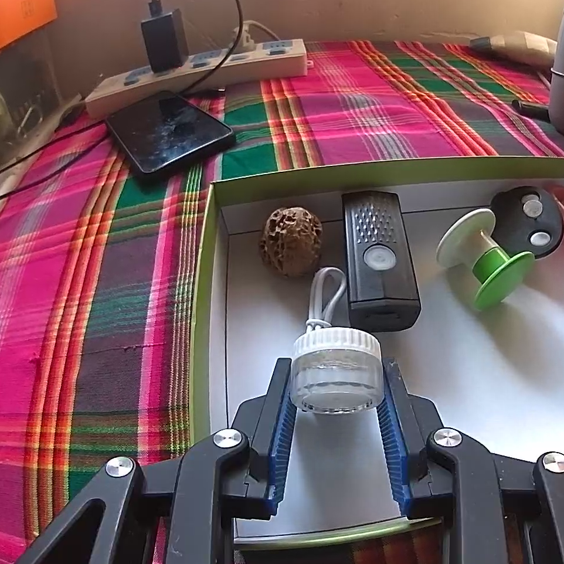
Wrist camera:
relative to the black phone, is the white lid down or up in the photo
down

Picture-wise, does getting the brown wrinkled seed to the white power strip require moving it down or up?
up

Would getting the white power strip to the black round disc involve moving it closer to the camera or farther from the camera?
closer

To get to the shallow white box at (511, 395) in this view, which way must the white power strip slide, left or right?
right

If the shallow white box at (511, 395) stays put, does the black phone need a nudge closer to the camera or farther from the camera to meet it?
closer

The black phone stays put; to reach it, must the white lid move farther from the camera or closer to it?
farther

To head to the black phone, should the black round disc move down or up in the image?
up

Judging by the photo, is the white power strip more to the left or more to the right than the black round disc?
left

